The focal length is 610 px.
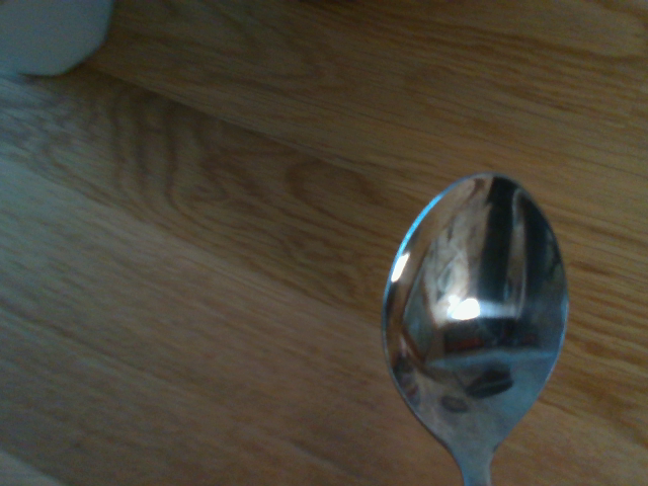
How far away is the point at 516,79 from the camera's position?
9.19 inches

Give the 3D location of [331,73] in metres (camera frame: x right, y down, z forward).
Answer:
(0.002, -0.065, 0.243)

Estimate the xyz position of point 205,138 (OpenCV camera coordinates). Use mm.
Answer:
(-48, -39, 244)

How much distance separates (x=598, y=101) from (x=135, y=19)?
0.624 ft

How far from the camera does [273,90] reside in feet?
0.804

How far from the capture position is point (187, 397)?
22.5 centimetres

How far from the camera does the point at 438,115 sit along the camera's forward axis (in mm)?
233

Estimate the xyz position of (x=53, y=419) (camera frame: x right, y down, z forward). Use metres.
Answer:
(-0.101, 0.068, 0.230)

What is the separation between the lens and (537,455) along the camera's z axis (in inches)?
8.11

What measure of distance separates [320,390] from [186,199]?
8.9cm

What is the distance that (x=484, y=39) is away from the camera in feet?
0.783

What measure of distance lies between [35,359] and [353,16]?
0.183 meters

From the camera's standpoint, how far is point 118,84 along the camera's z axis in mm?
257

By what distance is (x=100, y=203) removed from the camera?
24.4 centimetres

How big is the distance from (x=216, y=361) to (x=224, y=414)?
1.9 centimetres

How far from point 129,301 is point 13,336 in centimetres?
4.7

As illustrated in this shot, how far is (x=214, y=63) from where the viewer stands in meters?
0.253

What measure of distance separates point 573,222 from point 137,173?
0.166 meters
